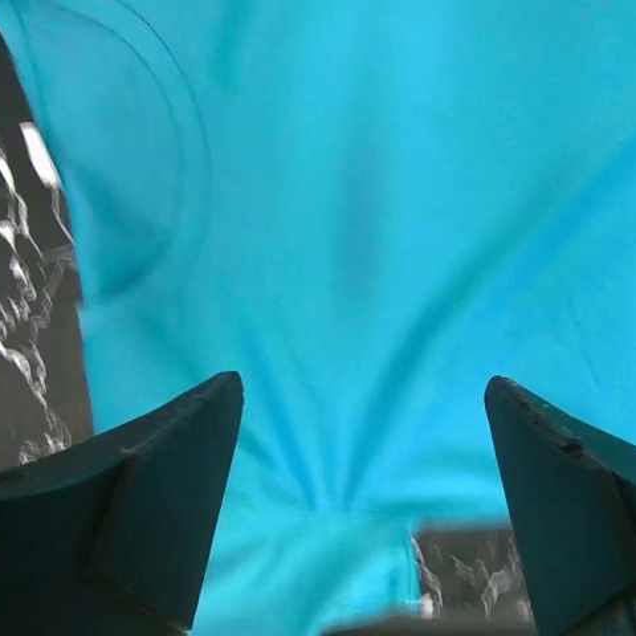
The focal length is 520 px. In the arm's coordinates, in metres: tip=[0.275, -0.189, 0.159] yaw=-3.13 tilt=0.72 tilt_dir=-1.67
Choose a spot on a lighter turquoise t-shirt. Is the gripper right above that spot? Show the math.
Lighter turquoise t-shirt: at (378, 206)
Spot straight below the gripper: (341, 319)
Gap right in the picture ≈ 0.020 m
Gap up in the picture ≈ 0.063 m
Picture right, in the arm's axes = (cos(yaw), sin(yaw)) = (cos(-3.13), sin(-3.13)) = (-1.000, -0.012)
Picture up, in the arm's axes = (-sin(yaw), cos(yaw)) = (0.012, -1.000)
Move = gap right × picture right + gap up × picture up = 0.020 × (-1.000, -0.012) + 0.063 × (0.012, -1.000) = (-0.019, -0.063) m
New position = tip + move = (0.275, -0.189) + (-0.019, -0.063) = (0.256, -0.252) m
Distance to move = √((-0.019)² + (-0.063)²) = 0.066 m
Lined up (within 0.02 m)? 0.066 ≥ 0.02, so no
